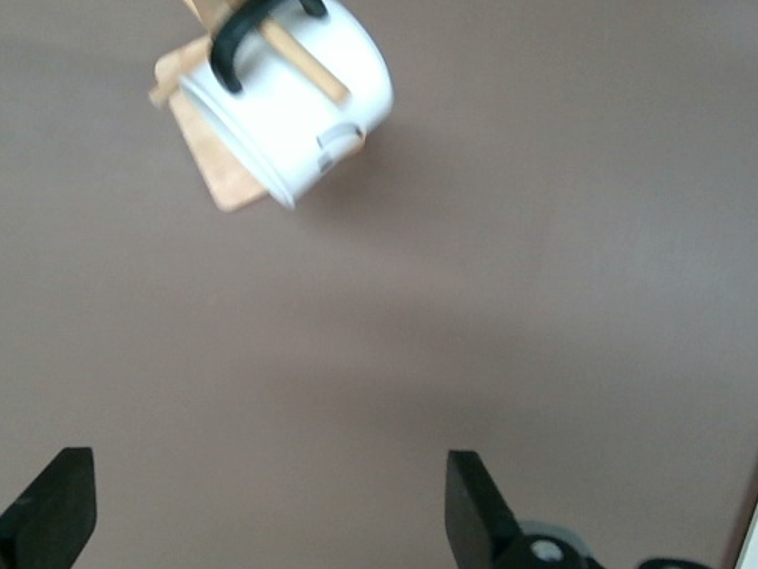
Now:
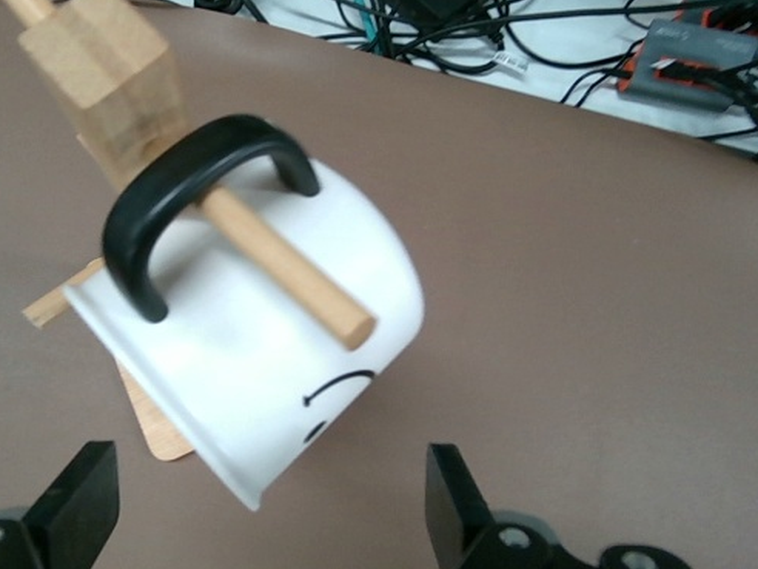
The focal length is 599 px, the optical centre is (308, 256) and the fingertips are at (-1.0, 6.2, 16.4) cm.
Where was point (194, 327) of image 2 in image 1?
[257, 101]
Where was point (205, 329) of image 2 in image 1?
[263, 102]
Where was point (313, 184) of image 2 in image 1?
[322, 10]
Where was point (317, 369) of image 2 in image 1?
[324, 121]
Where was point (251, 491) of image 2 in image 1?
[291, 192]
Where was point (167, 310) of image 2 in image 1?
[242, 89]
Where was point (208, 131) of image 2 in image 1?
out of view
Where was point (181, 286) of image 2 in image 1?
[249, 75]
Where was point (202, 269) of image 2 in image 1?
[260, 65]
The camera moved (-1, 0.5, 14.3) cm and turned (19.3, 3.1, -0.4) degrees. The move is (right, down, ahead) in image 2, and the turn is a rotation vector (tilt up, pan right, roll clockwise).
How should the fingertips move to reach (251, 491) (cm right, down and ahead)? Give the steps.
Same point in image 1: (291, 192)
Lens distortion: small
With the camera's turn undone = (291, 192) rotated by (-19.3, -3.1, 0.4) degrees = (257, 396)
Shift in y = 396 - 491 = -95 px
Pixels from centre = 396 - 256 = 140 px
Depth = (focal length * move down - pixels from centre * move ahead) / shift = (599 * 0.5 - 140 * 14.3) / (-95) = (299.5 - 2002) / (-95) = -1702.5 / (-95) = 17.9 cm
Right of the camera = (x - centre x) * depth / focal length = (251 - 308) * 17.9 / 599 = -1.7 cm
Down from the camera = (y - centre y) * depth / focal length = (491 - 256) * 17.9 / 599 = 7.0 cm
Offset = (right, down, depth) - fingertips = (-1.7, 7.0, 17.9) - (-1.0, 6.2, 16.4) = (-0.7, 0.8, 1.5) cm
Would the fingertips close on that exact spot? maybe
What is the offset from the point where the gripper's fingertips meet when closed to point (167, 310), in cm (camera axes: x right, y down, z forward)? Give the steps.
Same point in image 1: (242, 89)
Lens distortion: small
With the camera's turn undone = (242, 89) rotated by (-19.3, -3.1, 0.4) degrees = (212, 294)
Shift in x = 212 - 167 = 45 px
Pixels from centre = 212 - 308 = -96 px
Depth = (focal length * move right - pixels from centre * move ahead) / shift = (599 * (-1) - (-96) * 14.3) / 45 = (-599 - (-1372.8)) / 45 = 773.8 / 45 = 17.2 cm
Right of the camera = (x - centre x) * depth / focal length = (167 - 308) * 17.2 / 599 = -4.0 cm
Down from the camera = (y - centre y) * depth / focal length = (310 - 256) * 17.2 / 599 = 1.6 cm
Offset = (right, down, depth) - fingertips = (-4.0, 1.6, 17.2) - (-1.0, 6.2, 16.4) = (-3.0, -4.6, 0.8) cm
Would the fingertips close on that exact spot? no
